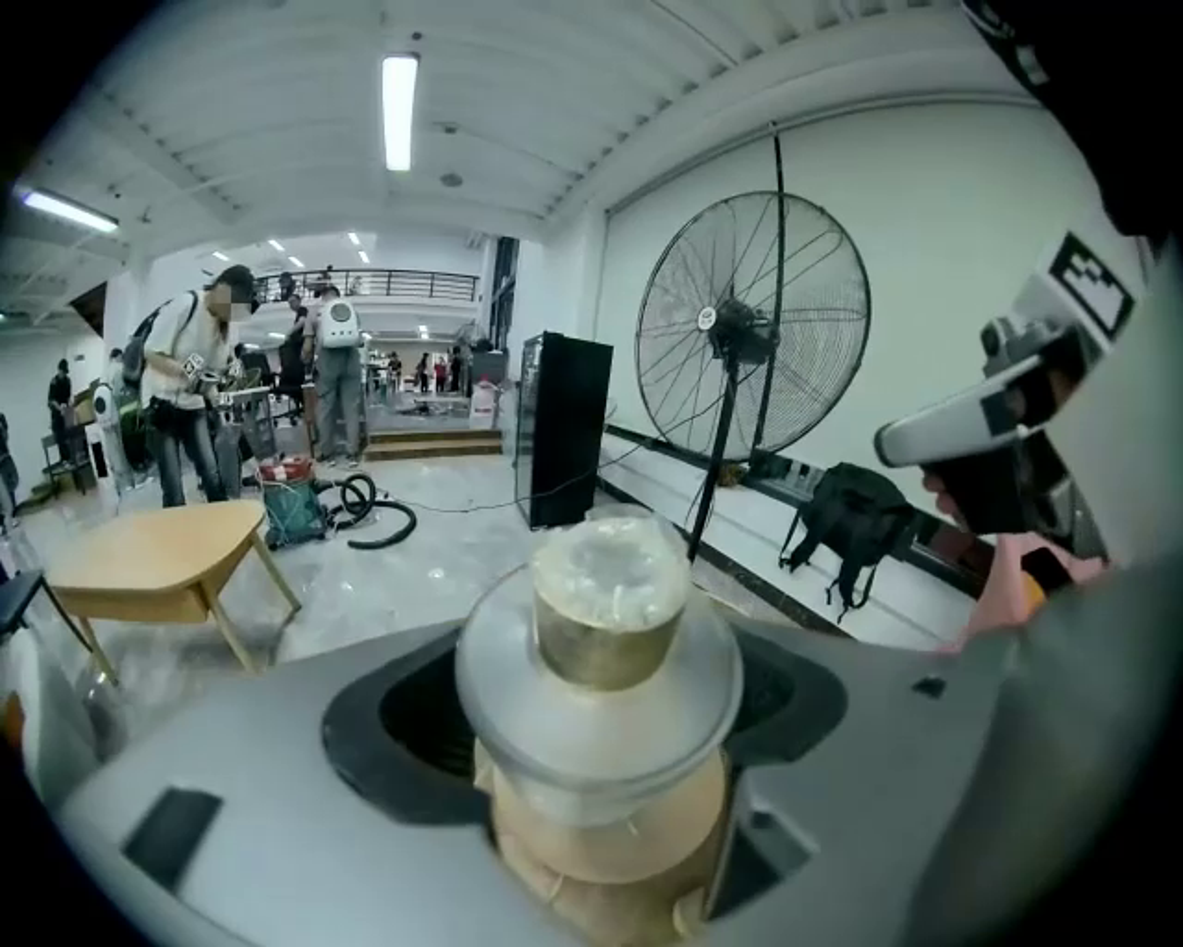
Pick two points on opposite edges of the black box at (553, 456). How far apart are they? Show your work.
Actual size ≈ 110.4 cm
Opposite edges: (545, 527), (568, 336)
Size in pixels = √((568 − 545)² + (527 − 336)²) = 192 px
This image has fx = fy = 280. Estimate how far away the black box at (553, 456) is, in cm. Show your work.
Depth = focal length × actual size ÷ size in pixels = 280 × 110.4 ÷ 192 = 161.0 cm
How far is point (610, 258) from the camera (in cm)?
228.9
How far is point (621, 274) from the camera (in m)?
2.197
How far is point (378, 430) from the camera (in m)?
2.757
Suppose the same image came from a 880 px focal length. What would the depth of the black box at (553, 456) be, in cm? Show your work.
Depth = focal length × actual size ÷ size in pixels = 880 × 110.4 ÷ 192 = 506.0 cm
